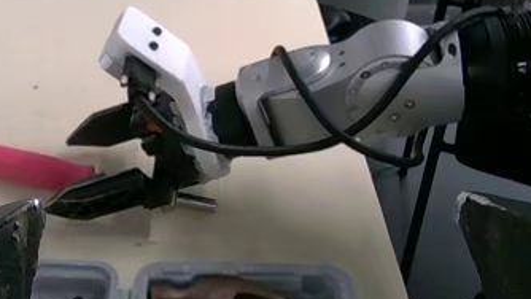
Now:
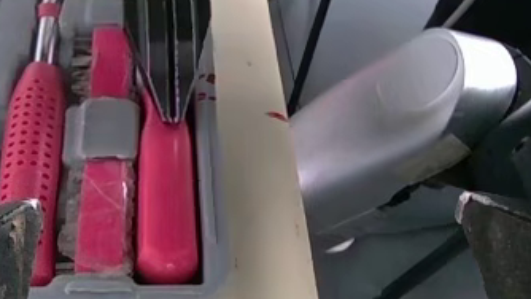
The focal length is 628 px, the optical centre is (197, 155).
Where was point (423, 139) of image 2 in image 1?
out of view
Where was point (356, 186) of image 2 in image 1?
out of view
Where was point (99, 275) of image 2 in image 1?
out of view
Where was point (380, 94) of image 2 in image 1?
out of view
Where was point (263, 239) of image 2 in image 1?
out of view
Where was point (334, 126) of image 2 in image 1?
out of view
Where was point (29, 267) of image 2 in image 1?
on the gripper
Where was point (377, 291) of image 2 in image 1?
out of view
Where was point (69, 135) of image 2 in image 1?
out of view
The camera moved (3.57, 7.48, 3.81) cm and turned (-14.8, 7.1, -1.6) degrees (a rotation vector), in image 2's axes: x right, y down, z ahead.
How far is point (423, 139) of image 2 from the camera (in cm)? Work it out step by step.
In image 1: out of view, so can't triangulate
Depth ≈ 38.6 cm
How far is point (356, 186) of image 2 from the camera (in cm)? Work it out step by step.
In image 1: out of view, so can't triangulate
Depth ≈ 42.1 cm
